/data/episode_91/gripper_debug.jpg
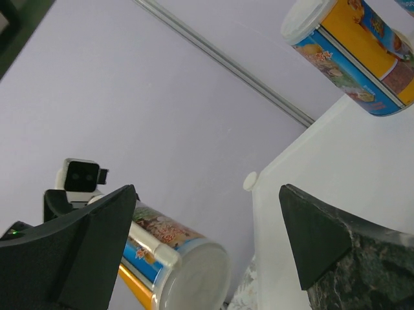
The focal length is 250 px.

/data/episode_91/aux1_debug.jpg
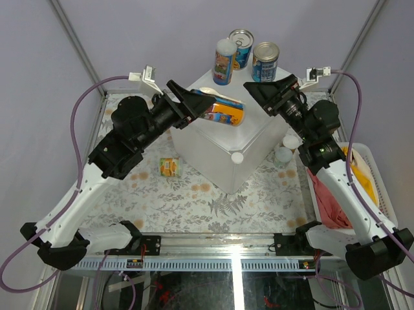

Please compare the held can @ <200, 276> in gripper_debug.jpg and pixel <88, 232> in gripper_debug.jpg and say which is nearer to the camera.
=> pixel <88, 232> in gripper_debug.jpg
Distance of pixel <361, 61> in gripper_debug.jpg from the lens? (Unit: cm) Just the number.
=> 22.8
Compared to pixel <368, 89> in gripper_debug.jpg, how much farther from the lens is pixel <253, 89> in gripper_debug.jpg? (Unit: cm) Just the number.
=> 66.9
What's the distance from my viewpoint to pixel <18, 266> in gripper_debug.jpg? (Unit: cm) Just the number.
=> 6.0
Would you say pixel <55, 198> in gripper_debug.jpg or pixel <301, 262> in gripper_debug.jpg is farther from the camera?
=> pixel <55, 198> in gripper_debug.jpg
